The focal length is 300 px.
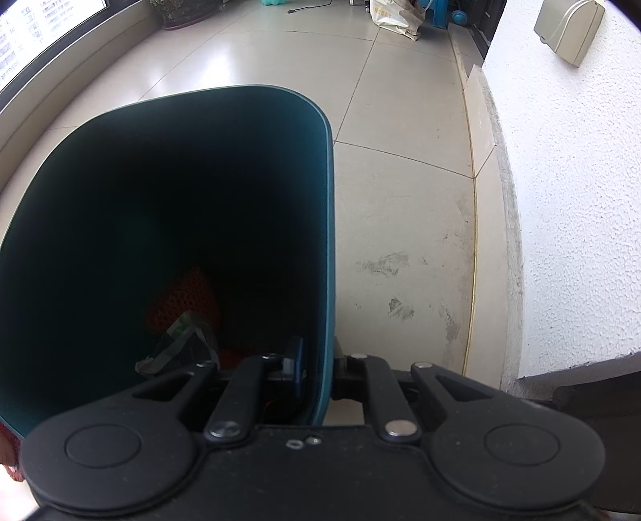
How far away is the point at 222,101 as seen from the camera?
15.8 cm

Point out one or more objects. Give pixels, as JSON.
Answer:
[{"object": "clear wrapper", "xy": [176, 344]}, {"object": "metal box", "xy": [568, 28]}, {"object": "white rough wall", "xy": [573, 200]}]

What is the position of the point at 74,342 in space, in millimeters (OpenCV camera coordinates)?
(-208, 51, 186)

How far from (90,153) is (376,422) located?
0.837ft

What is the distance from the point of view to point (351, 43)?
766mm

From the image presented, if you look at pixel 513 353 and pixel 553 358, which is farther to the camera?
pixel 513 353

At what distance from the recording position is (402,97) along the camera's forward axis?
637 millimetres

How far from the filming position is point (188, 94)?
0.153 metres

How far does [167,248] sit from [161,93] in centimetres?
67.0

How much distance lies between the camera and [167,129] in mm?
175

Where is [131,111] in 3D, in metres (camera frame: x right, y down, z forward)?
(-0.135, -0.122, 0.156)

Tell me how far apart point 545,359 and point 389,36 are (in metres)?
1.154

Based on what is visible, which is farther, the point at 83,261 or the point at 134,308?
the point at 134,308

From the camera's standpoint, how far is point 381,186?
1.679 ft

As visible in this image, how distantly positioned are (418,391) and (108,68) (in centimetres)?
147.1

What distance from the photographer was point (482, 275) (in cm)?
43.0

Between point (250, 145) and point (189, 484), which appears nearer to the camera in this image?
point (189, 484)

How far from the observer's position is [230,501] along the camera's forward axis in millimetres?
39
